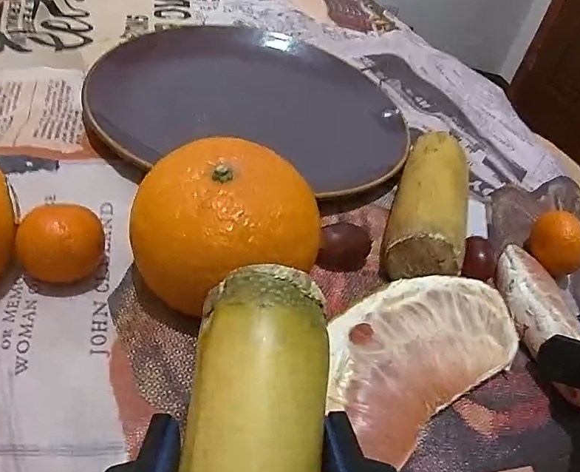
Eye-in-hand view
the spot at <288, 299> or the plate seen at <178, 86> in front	The spot at <288, 299>
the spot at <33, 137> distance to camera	8.0 inches
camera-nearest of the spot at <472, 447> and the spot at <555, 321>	The spot at <472, 447>
